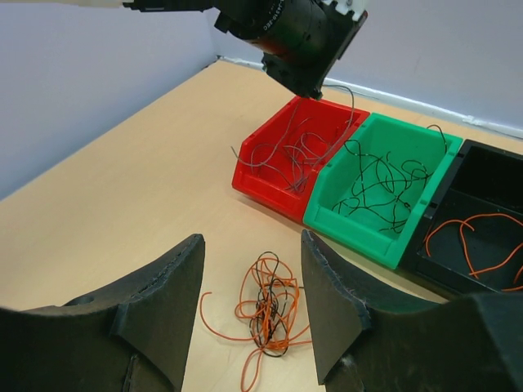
The black bin located at (x=482, y=183) lies roughly 0.378 metres from the fingertips.
The green plastic bin located at (x=411, y=149) lies roughly 0.358 metres from the fingertips.
The glossy red bin located at (x=319, y=131) lies roughly 0.398 metres from the fingertips.
